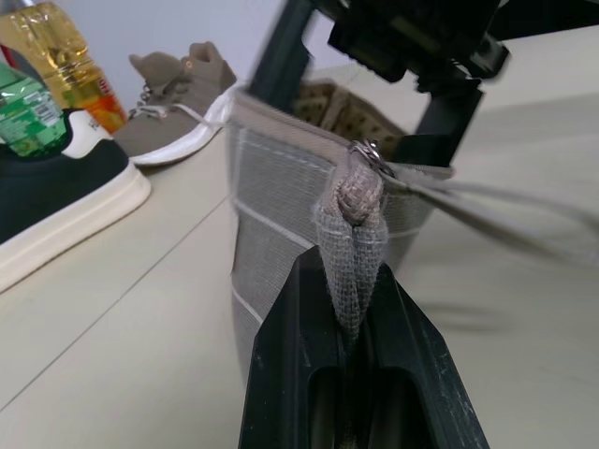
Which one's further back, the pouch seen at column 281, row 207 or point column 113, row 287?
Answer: point column 113, row 287
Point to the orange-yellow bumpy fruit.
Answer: Orange-yellow bumpy fruit not visible.
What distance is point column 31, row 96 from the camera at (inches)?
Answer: 13
